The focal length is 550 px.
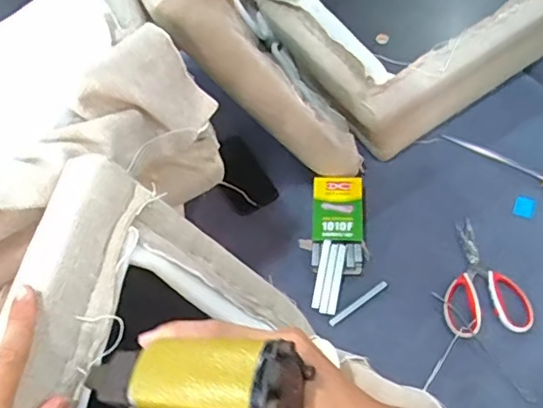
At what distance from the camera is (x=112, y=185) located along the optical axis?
42.0 centimetres

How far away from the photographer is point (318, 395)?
0.32 metres

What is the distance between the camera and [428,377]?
71.4 cm

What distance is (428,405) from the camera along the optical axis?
60.4 cm

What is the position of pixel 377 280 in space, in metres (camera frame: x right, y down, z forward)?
(0.153, 0.111, 0.792)

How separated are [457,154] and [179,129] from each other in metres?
0.54

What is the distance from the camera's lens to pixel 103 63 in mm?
481

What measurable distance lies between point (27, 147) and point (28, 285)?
153 millimetres

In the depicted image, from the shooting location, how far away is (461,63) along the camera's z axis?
0.86 meters

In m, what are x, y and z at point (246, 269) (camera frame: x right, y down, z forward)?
(-0.025, 0.065, 0.551)

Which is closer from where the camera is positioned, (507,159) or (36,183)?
(36,183)

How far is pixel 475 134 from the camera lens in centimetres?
89.3

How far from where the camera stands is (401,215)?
0.83m

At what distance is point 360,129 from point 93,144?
0.53m

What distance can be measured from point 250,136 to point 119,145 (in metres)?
0.45

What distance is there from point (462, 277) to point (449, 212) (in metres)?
0.11

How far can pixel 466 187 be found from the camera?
0.87m

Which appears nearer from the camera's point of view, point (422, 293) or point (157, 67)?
point (157, 67)

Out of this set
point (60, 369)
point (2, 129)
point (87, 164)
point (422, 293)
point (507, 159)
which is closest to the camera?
point (60, 369)

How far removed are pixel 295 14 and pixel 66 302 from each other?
0.69 metres

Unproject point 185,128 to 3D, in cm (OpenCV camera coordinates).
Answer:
(-8.2, -7.3, 54.3)

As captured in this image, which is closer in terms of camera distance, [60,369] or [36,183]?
[60,369]

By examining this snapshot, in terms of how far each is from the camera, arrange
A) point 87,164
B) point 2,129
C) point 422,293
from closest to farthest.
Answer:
point 87,164, point 2,129, point 422,293
